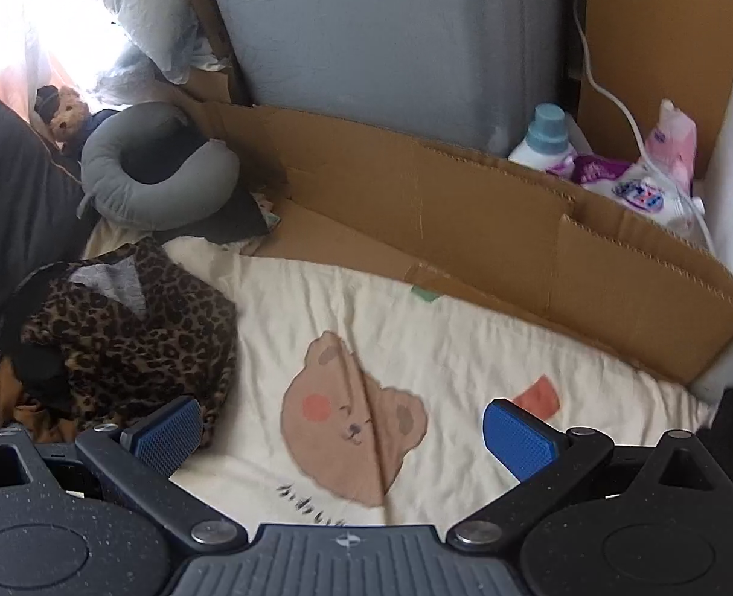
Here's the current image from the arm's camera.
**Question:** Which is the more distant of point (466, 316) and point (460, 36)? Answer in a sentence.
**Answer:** Point (466, 316) lies farther out.

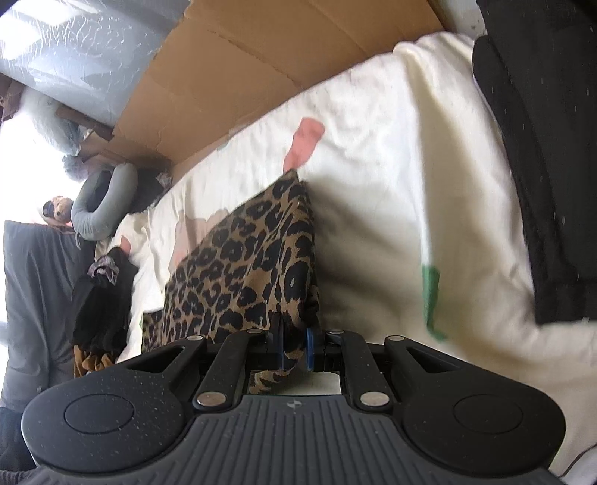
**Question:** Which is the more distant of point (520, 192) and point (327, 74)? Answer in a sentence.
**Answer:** Point (327, 74) lies farther out.

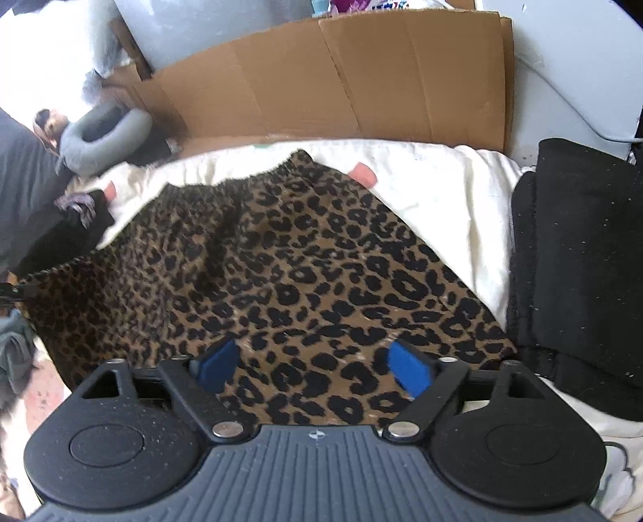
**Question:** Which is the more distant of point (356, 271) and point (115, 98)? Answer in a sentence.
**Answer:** Point (115, 98) lies farther out.

